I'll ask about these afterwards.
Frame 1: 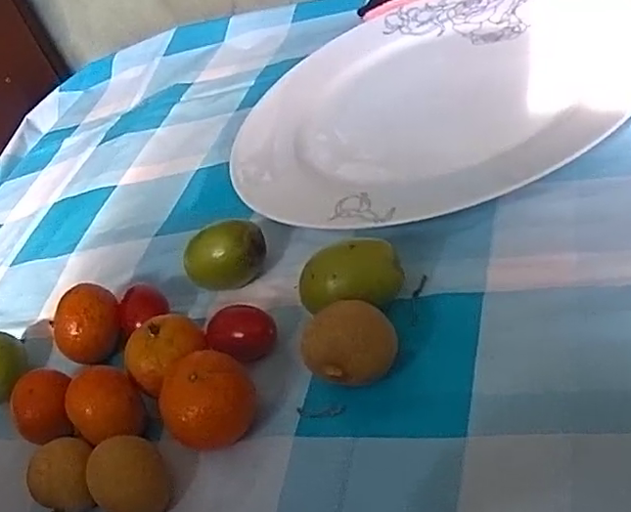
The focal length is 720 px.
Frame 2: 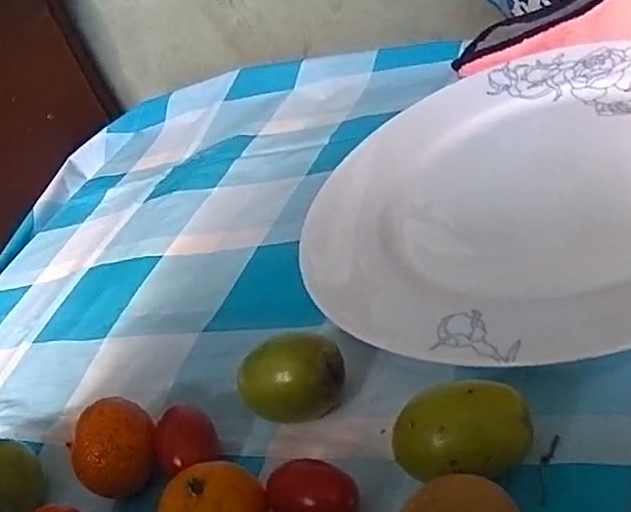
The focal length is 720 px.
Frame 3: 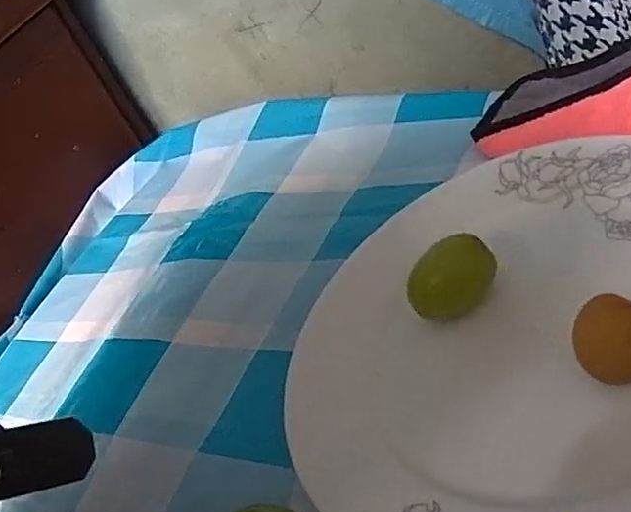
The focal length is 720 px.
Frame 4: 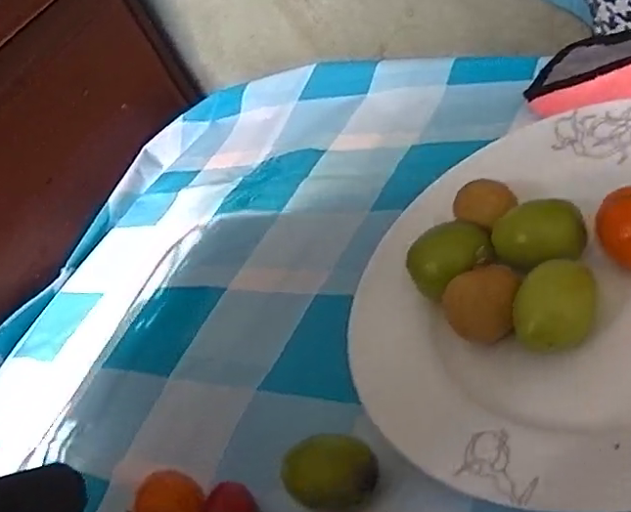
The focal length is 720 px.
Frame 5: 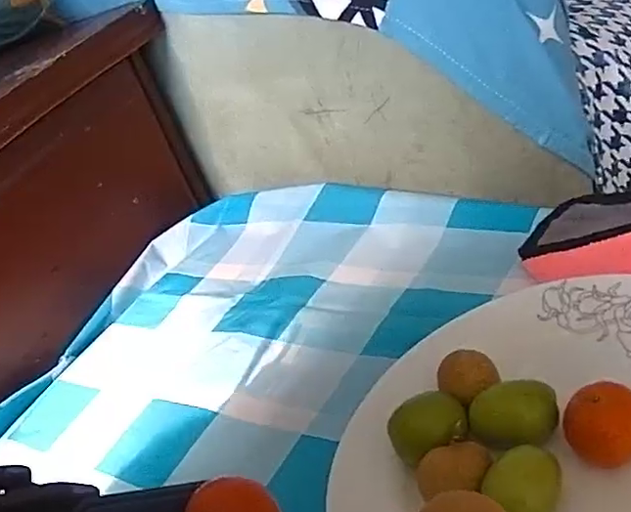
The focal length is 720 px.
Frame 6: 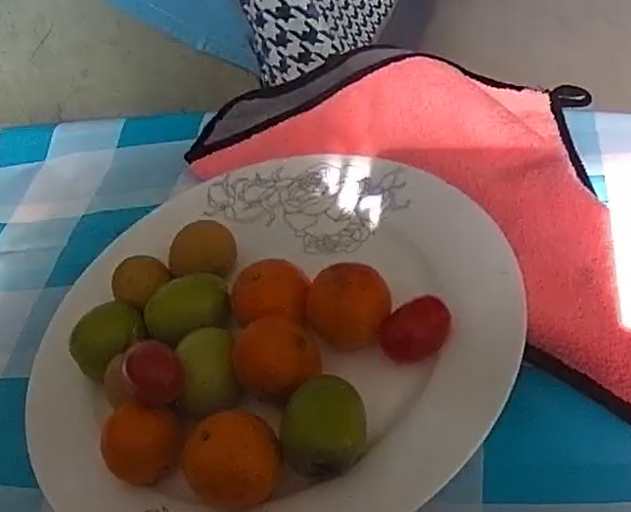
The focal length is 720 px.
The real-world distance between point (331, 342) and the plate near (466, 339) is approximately 49 millimetres.
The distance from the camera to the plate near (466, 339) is 253 millimetres.
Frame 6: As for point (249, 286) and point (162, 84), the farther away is point (162, 84).
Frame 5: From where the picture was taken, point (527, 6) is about 386 millimetres away.
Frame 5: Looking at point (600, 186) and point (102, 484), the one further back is point (600, 186).
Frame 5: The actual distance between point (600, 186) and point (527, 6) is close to 143 millimetres.
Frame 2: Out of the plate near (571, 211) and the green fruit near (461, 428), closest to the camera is the green fruit.
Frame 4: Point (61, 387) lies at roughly 385 millimetres from the camera.
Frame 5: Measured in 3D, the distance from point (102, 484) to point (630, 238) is 307 millimetres.
